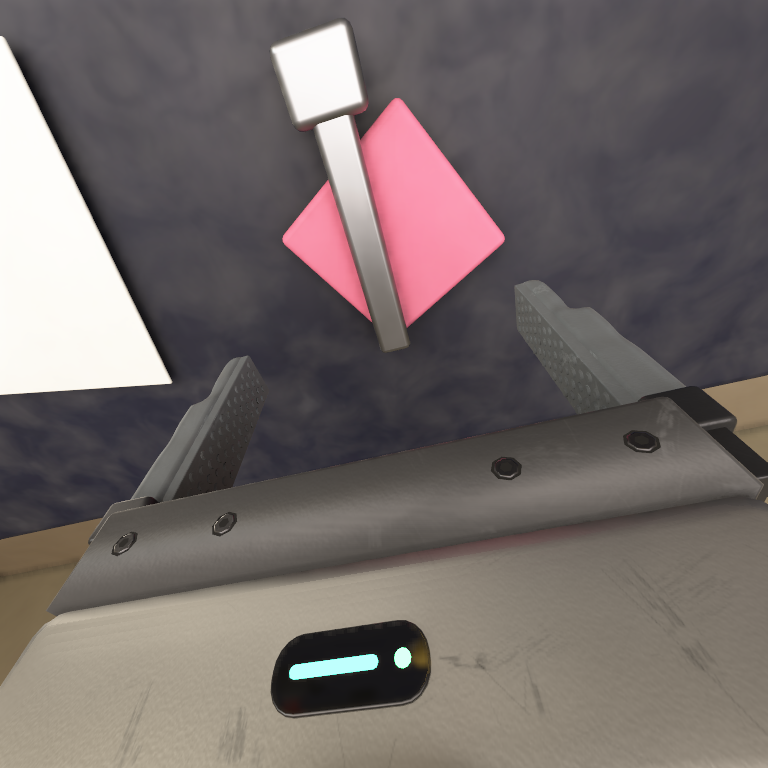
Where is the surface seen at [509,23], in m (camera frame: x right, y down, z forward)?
(0.062, -0.177, 0.177)

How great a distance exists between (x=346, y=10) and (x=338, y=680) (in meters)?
0.251

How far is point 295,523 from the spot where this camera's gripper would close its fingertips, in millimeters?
101

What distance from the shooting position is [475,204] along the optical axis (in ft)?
0.691

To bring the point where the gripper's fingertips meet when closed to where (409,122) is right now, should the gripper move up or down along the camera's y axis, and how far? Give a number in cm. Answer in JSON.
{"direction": "up", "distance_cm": 11.8}

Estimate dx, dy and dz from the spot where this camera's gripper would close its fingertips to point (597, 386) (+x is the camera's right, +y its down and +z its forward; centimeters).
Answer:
(5.3, 1.8, -6.3)

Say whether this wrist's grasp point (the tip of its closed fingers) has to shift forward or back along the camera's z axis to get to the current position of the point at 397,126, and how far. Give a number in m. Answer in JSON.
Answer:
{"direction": "forward", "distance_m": 0.036}

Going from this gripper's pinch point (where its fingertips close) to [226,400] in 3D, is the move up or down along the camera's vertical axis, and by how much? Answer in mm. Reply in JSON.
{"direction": "down", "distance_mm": 24}

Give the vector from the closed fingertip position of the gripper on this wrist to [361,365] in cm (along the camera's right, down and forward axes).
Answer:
(-1.7, 0.3, 13.8)

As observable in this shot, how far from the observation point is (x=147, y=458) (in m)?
0.342

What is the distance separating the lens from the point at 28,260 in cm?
22.6

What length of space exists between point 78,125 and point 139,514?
23.6 centimetres

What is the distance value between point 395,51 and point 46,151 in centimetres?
19.2

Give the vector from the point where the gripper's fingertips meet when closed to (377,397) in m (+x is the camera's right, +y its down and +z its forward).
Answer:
(-0.004, 0.029, 0.157)

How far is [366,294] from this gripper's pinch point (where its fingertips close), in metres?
0.090

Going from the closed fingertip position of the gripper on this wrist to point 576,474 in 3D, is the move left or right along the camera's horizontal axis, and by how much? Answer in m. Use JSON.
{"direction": "right", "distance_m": 0.030}

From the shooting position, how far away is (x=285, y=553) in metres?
0.057

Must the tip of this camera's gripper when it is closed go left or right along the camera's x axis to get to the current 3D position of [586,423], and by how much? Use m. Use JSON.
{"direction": "right", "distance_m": 0.036}

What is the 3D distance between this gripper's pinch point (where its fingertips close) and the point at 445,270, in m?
0.106

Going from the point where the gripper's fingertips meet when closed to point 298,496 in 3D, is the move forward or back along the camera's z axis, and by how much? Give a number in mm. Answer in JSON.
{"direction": "back", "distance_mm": 86}
